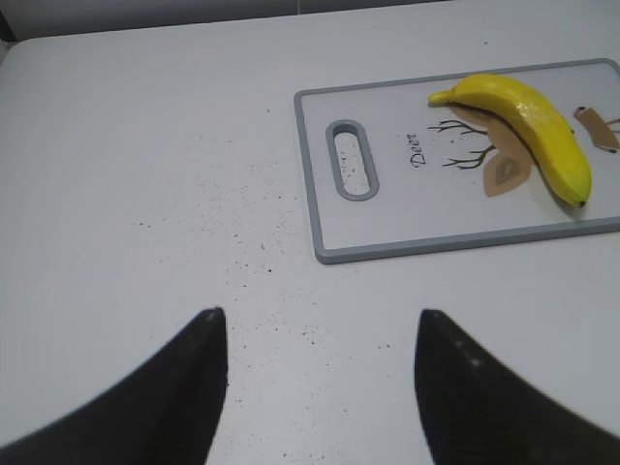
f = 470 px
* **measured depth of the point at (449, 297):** 14.7 inches
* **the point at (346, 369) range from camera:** 13.5 inches
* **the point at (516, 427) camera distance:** 2.8 inches
